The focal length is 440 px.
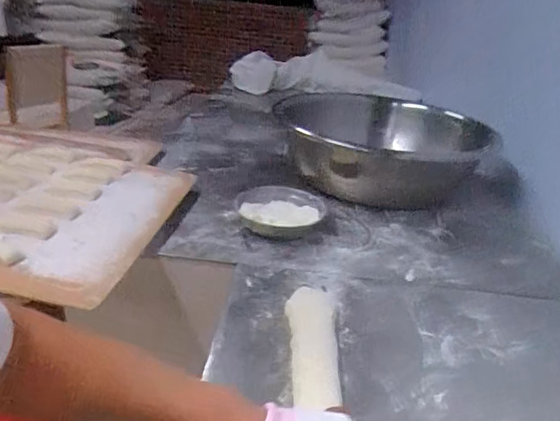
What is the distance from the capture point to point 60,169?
1.201 metres

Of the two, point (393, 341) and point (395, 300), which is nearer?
point (393, 341)

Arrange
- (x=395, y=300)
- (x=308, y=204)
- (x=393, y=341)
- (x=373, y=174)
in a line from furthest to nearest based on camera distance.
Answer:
1. (x=373, y=174)
2. (x=308, y=204)
3. (x=395, y=300)
4. (x=393, y=341)

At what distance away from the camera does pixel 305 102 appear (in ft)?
8.332

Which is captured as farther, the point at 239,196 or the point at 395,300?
the point at 239,196

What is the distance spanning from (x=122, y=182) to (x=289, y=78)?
4.767ft

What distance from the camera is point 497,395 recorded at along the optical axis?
690mm

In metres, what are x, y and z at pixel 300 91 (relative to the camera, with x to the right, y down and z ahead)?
(0.117, -0.677, 2.516)

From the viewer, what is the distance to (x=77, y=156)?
1.335m

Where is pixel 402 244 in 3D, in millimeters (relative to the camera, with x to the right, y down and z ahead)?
(301, 85, 1094)

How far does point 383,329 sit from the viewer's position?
799mm

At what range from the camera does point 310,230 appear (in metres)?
1.022

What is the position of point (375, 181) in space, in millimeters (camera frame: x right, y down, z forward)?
(279, -86, 1298)

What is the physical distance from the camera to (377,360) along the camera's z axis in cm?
74.2

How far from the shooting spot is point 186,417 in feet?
1.312

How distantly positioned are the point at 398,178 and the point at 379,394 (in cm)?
71.0

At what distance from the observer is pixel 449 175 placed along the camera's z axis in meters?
1.198

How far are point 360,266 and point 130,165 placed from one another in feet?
2.391

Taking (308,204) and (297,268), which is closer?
(297,268)

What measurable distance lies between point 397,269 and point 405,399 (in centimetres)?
37.2

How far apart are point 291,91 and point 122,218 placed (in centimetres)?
158.6

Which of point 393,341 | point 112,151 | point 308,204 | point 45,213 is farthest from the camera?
point 112,151

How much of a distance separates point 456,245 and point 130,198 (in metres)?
0.813
